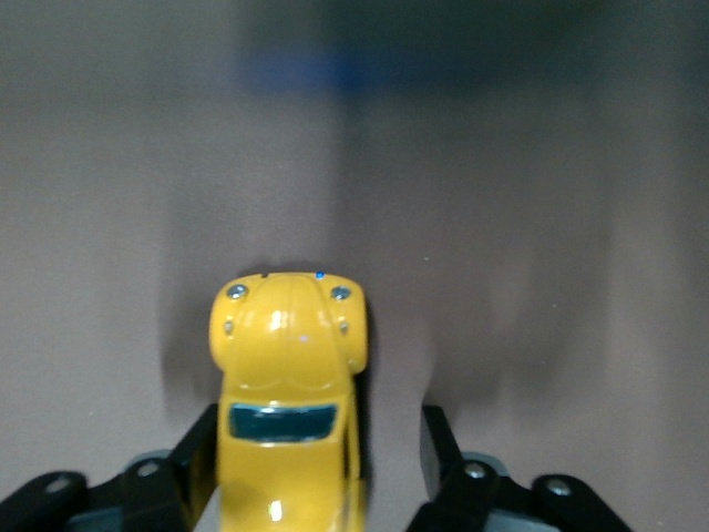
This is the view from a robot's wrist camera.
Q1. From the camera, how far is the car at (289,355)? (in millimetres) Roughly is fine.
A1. 123mm

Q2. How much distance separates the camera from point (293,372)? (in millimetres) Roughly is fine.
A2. 122mm

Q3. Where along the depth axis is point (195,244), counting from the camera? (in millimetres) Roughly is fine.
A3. 140mm

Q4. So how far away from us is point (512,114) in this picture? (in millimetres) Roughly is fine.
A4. 135mm

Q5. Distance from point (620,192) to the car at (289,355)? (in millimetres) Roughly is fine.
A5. 117mm

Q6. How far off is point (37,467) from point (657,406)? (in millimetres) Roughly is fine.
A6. 219mm

